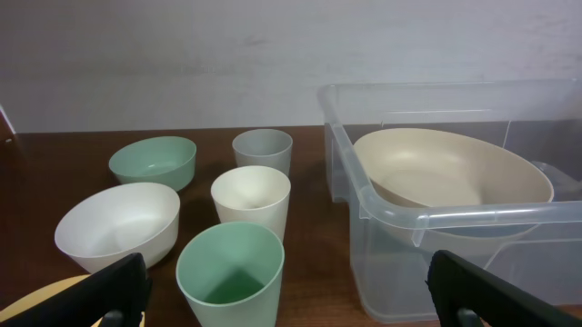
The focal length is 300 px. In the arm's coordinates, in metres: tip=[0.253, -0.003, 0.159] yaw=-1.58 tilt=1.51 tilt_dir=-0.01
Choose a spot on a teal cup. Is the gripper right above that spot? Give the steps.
Teal cup: at (230, 272)
Spot straight below the gripper: below the image
Offset right in the image ≈ -0.055 m
Offset up in the image ≈ 0.115 m
Image right, in the arm's axes = (cos(yaw), sin(yaw)) = (cos(-1.58), sin(-1.58)) = (-0.009, -1.000)
Image up, in the arm's axes = (-sin(yaw), cos(yaw)) = (1.000, -0.009)
Move = offset right · image right + offset up · image up = -0.055 · (-0.009, -1.000) + 0.115 · (1.000, -0.009) = (0.115, 0.054) m
Goal = tip + move = (0.253, -0.003) + (0.115, 0.054) = (0.368, 0.051) m
Length of the move = √(0.115² + 0.054²) = 0.127 m
Lined up (within 0.02 m)? 0.127 ≥ 0.02, so no
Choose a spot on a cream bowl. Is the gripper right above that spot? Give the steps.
Cream bowl: at (451, 173)
Spot straight below the gripper: below the image
Offset right in the image ≈ 0.217 m
Offset up in the image ≈ 0.276 m
Image right, in the arm's axes = (cos(yaw), sin(yaw)) = (cos(-1.58), sin(-1.58)) = (-0.009, -1.000)
Image up, in the arm's axes = (-sin(yaw), cos(yaw)) = (1.000, -0.009)
Move = offset right · image right + offset up · image up = 0.217 · (-0.009, -1.000) + 0.276 · (1.000, -0.009) = (0.274, -0.219) m
Goal = tip + move = (0.253, -0.003) + (0.274, -0.219) = (0.527, -0.222) m
Length of the move = √(0.274² + (-0.219)²) = 0.351 m
Lined up (within 0.02 m)? 0.351 ≥ 0.02, so no
